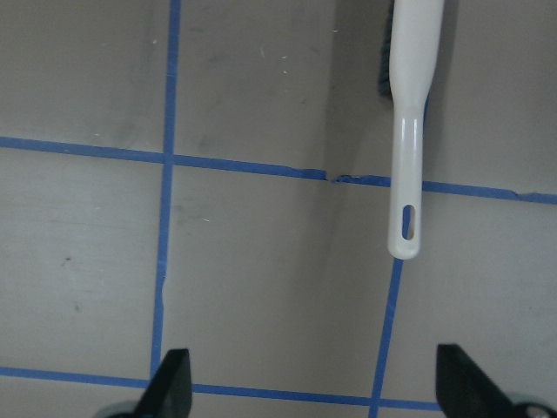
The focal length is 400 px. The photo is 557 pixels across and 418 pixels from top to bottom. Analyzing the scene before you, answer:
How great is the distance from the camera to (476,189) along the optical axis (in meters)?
0.399

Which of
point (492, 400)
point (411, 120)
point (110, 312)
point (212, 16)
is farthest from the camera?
point (110, 312)

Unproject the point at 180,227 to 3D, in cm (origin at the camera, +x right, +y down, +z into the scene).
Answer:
(-9.8, 1.7, 39.8)

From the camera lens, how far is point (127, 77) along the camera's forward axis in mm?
372

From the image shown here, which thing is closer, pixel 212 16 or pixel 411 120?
pixel 411 120

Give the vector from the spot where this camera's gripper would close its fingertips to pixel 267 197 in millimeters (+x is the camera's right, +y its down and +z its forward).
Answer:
(-24, -71, 235)

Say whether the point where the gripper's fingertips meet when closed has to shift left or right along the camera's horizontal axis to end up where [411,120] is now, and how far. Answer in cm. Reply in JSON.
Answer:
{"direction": "right", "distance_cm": 9.4}

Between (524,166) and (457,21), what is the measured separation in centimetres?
15.5

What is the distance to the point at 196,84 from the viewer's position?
1.231 ft

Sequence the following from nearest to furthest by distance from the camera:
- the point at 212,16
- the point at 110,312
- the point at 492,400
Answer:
the point at 492,400 → the point at 212,16 → the point at 110,312

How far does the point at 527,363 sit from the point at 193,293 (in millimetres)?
365

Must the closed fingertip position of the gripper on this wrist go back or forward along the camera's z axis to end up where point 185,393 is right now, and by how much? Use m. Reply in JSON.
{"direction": "back", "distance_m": 0.021}

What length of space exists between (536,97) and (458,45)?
0.092m

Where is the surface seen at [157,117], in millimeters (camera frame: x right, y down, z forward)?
(-114, -88, 379)

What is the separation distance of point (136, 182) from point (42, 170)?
8.9 centimetres

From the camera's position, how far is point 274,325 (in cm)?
41.8

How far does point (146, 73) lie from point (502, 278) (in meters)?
0.406

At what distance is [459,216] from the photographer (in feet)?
1.325

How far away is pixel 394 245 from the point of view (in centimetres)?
31.8

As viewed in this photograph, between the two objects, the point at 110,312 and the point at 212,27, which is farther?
the point at 110,312

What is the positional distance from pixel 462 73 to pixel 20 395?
554 millimetres

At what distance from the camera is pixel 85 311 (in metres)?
0.410

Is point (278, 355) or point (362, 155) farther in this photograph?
point (278, 355)

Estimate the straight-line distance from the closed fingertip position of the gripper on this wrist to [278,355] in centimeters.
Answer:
28.0

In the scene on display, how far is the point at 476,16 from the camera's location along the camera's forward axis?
37.1 centimetres

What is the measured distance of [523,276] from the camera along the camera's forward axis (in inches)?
16.40

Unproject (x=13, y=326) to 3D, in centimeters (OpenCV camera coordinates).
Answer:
(-27.2, 11.9, 41.0)
